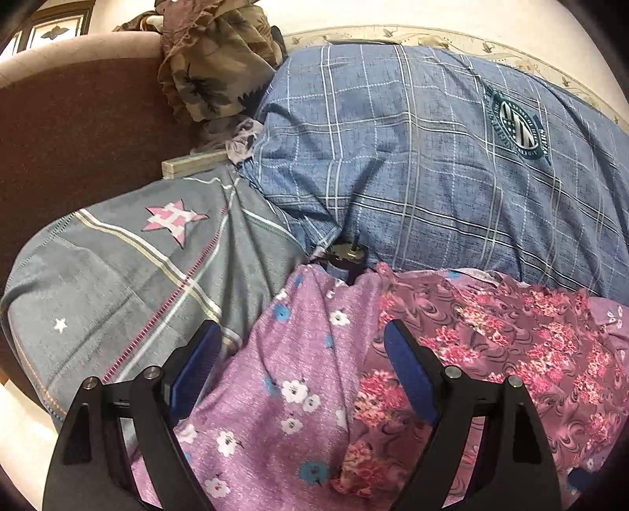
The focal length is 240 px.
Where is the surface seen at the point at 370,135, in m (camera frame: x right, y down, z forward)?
(0.113, -0.202, 0.355)

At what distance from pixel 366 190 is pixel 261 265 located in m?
0.203

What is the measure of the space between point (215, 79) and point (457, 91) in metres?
0.471

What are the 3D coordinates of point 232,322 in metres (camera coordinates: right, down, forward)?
(-0.074, 0.070, 0.248)

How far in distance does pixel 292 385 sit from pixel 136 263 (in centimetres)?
20.6

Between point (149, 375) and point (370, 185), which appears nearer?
point (149, 375)

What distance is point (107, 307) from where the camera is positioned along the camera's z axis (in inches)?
6.88

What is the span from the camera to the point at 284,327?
24.9cm

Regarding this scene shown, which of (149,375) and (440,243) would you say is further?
(440,243)

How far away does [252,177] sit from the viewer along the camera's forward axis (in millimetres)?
421

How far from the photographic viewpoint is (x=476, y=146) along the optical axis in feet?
0.896

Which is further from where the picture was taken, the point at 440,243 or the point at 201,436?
the point at 440,243

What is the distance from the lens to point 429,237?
0.334 metres

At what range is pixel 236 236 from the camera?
321 mm

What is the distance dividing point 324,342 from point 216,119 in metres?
0.510

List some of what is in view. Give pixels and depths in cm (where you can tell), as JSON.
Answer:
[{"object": "brown headboard", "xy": [79, 130]}, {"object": "lilac flowered sheet", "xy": [283, 377], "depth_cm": 20.6}, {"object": "big blue checked pillow", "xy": [433, 157], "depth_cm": 31.1}, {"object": "pink star", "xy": [173, 221], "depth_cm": 29.2}]

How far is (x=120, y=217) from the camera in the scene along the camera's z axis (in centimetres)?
26.3

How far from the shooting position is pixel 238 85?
427 millimetres
